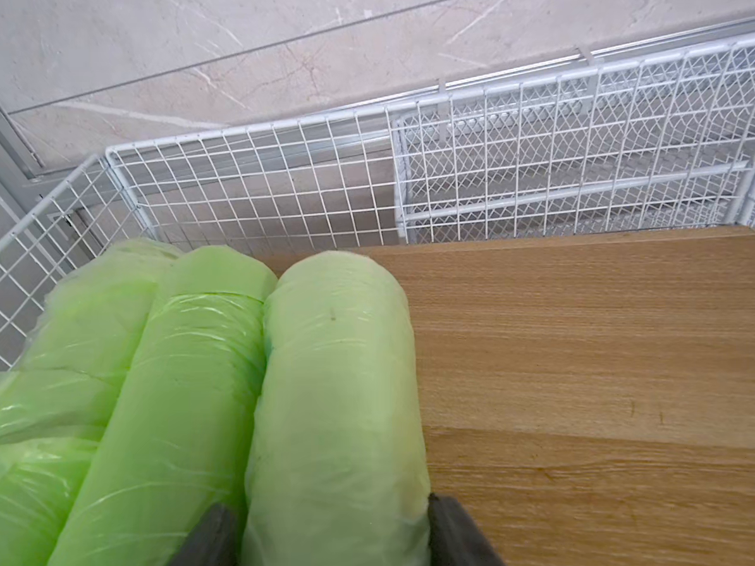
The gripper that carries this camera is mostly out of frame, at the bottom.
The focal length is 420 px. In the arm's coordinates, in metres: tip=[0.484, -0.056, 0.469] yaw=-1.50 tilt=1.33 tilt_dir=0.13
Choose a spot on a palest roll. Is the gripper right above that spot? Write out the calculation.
Palest roll: pixel (335, 398)
Spot straight below the gripper: (330, 528)
Error right in the image ≈ 0.005 m
Error up in the image ≈ 0.023 m
Image right, in the arm's axes = (cos(yaw), sin(yaw)) = (cos(-1.50), sin(-1.50)) = (0.071, -0.997)
Image up, in the arm's axes = (-sin(yaw), cos(yaw)) = (0.997, 0.071)
Move = error right · image right + error up · image up = 0.005 · (0.071, -0.997) + 0.023 · (0.997, 0.071) = (0.023, -0.003) m
Goal = tip + move = (0.484, -0.056) + (0.023, -0.003) = (0.507, -0.059) m
Distance to move = √(0.023² + (-0.003)²) = 0.023 m
Lined up (within 0.02 m)? 0.023 ≥ 0.02, so no
